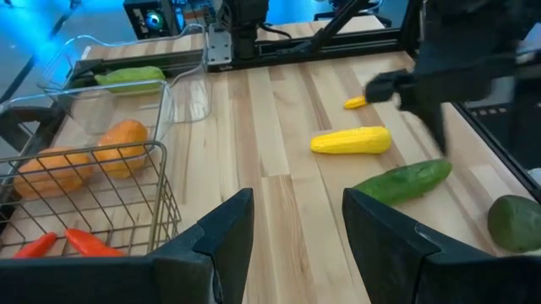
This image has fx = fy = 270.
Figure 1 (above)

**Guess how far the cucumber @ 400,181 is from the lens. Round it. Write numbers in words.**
Fourteen inches

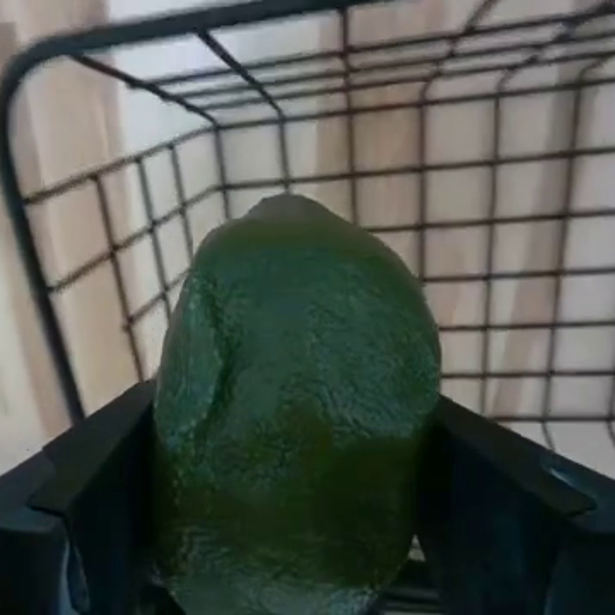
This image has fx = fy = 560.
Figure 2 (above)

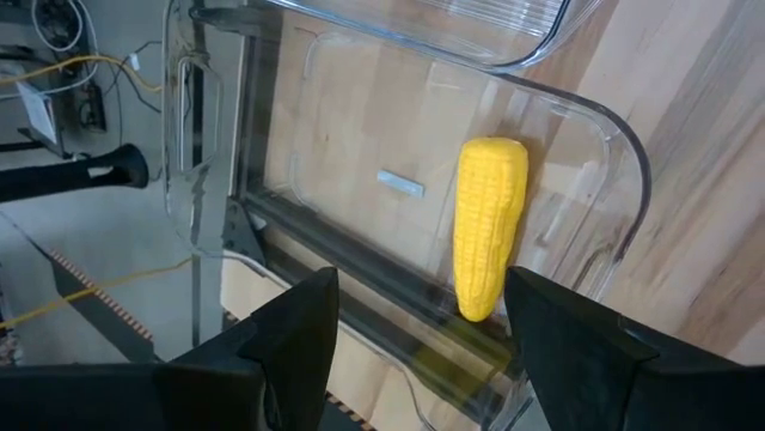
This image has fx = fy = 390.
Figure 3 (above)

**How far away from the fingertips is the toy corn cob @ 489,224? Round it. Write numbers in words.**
Five inches

